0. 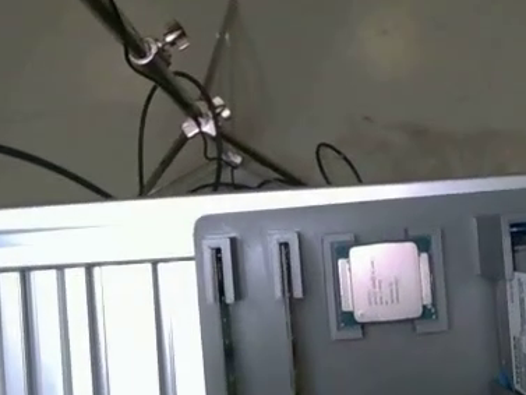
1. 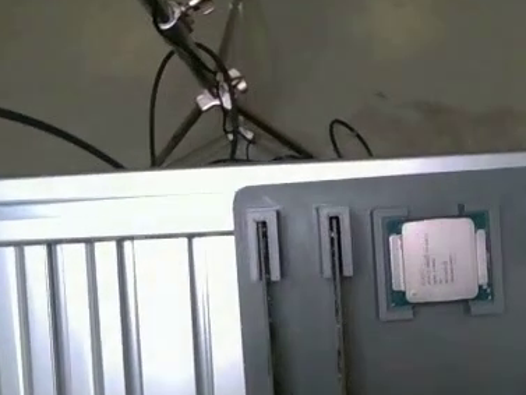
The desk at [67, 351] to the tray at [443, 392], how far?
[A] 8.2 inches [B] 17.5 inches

A

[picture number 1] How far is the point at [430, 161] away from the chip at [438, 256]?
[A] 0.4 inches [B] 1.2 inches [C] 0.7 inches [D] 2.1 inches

D

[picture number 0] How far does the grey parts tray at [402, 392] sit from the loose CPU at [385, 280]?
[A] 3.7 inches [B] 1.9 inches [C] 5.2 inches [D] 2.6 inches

D

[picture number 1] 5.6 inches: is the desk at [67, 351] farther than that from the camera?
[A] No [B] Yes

B

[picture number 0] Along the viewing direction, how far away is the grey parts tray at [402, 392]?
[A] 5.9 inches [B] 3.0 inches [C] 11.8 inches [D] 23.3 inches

C

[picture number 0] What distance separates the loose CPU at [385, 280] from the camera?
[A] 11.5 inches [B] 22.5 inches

A

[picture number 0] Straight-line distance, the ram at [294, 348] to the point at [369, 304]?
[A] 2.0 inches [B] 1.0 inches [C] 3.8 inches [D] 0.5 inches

A

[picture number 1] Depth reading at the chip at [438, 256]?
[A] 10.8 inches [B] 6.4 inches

A

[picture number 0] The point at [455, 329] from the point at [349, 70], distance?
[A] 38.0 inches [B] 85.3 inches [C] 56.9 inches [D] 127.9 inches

A

